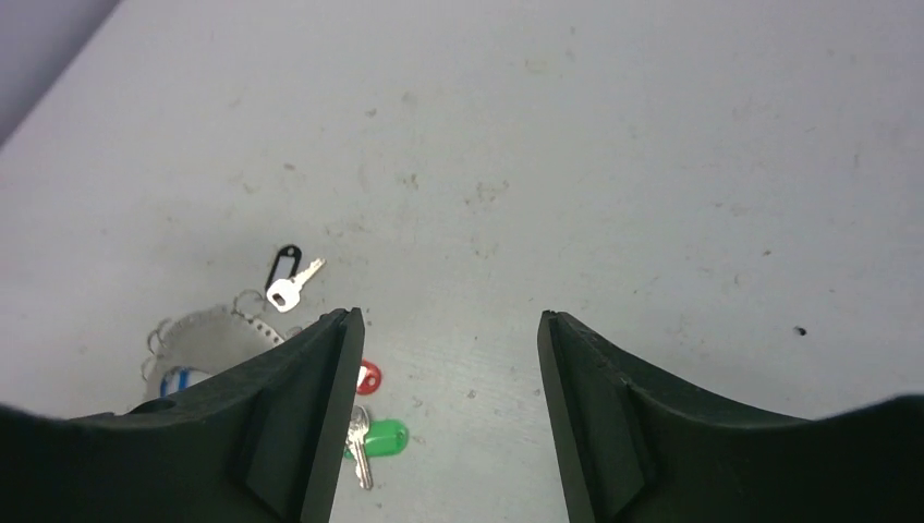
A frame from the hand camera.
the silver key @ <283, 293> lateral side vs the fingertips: left
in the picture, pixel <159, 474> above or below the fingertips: below
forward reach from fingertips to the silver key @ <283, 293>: 14.1 cm
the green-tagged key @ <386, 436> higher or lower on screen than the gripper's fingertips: lower
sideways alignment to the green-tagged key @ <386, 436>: left 4.5 cm
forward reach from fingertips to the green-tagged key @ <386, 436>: 2.9 cm
